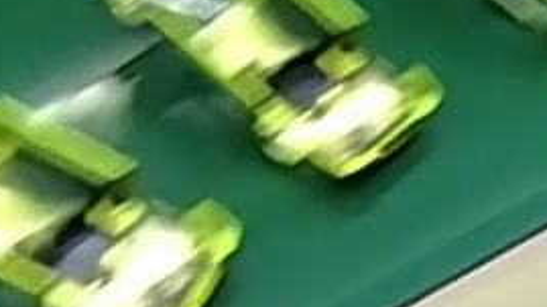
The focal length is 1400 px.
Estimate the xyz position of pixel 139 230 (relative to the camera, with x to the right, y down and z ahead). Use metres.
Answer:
(-0.044, 0.025, 0.470)

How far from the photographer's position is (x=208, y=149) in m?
0.511

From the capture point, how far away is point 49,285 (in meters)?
0.444

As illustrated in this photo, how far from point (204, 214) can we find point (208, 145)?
0.051m

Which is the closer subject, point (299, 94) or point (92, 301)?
point (92, 301)

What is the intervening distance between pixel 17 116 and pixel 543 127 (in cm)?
18.7

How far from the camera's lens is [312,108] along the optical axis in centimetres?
50.8

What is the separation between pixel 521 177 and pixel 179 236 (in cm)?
12.6

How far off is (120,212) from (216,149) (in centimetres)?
5.2

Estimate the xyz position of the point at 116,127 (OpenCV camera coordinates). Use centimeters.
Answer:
(-6.1, -1.0, 56.0)

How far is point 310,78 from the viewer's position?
1.681 feet

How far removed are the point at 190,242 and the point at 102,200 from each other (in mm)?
33

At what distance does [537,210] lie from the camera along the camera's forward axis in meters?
0.500

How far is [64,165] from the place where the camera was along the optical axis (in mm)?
468

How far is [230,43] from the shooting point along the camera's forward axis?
0.515m

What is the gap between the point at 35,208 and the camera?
1.573ft

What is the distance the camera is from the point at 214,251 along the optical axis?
451mm

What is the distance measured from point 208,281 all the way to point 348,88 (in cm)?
10.7

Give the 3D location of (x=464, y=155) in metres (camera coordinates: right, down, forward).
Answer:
(0.068, 0.001, 0.497)
